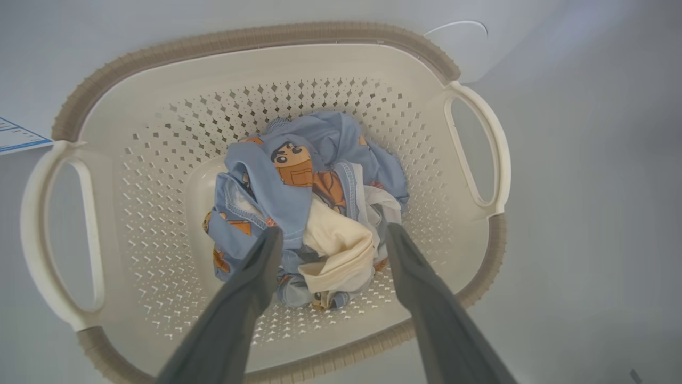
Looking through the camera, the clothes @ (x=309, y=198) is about 202 mm away.
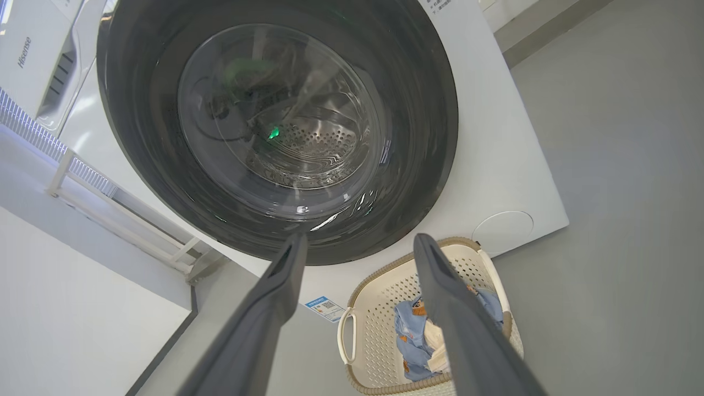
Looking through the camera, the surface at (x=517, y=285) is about 475 mm away.
